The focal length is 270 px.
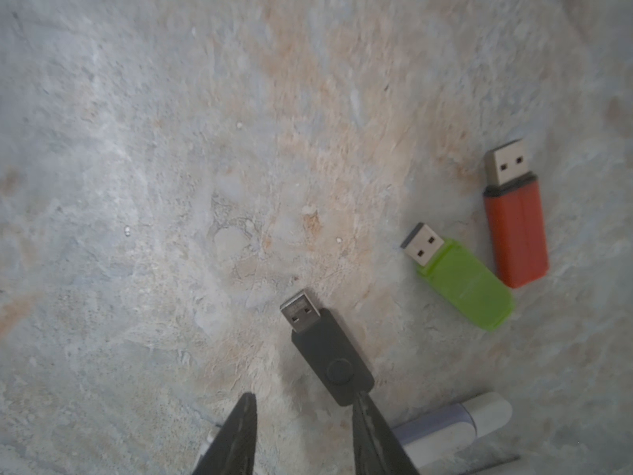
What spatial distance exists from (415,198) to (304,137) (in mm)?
50

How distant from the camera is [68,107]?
0.087m

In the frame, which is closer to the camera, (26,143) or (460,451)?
(26,143)

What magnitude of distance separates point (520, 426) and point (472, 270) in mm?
101

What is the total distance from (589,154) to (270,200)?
132 mm

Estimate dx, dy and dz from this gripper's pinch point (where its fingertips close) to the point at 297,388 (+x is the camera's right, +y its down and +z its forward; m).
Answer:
(-0.005, 0.010, 0.028)

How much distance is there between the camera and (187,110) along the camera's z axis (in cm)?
9.3

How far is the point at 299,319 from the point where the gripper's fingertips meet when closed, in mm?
28

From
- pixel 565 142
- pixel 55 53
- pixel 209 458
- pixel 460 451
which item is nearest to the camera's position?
pixel 209 458

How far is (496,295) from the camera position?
0.374ft

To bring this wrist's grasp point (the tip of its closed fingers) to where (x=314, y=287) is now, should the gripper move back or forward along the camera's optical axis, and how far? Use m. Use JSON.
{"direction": "forward", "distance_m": 0.020}

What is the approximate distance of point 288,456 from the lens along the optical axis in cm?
12.7

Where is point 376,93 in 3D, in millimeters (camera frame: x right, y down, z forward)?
(21, -48, 101)

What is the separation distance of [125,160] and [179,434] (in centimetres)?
11.2

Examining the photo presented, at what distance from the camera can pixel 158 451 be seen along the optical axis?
0.382 ft

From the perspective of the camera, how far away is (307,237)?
4.23 inches

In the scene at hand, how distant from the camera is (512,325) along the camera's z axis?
5.11 inches

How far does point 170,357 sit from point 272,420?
2.14 inches

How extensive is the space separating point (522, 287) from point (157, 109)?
0.544ft

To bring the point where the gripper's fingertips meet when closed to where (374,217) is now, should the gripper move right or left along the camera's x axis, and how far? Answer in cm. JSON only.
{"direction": "right", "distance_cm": 2.7}

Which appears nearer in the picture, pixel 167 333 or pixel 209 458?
pixel 209 458

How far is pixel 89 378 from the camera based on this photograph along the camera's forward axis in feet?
0.346

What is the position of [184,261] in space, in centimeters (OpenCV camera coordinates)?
(-5.2, 0.9, 10.2)

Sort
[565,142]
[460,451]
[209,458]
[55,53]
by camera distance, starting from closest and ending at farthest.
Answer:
[209,458], [55,53], [565,142], [460,451]

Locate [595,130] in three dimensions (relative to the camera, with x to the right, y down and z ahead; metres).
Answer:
(0.112, -0.040, 0.115)

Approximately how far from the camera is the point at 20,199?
9.0 cm
